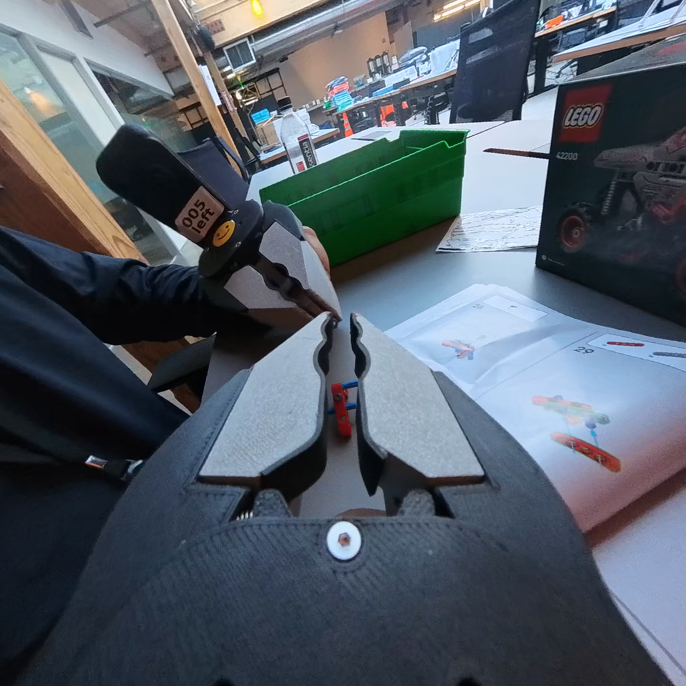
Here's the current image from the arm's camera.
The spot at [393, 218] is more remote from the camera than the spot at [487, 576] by 0.35 m.
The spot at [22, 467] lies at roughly 0.22 m from the camera.
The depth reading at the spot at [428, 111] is 3.09 m.
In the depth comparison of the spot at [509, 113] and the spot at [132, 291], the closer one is the spot at [132, 291].
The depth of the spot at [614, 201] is 0.20 m.
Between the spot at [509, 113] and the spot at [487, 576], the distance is 1.67 m.
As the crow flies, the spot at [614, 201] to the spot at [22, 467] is 0.47 m.
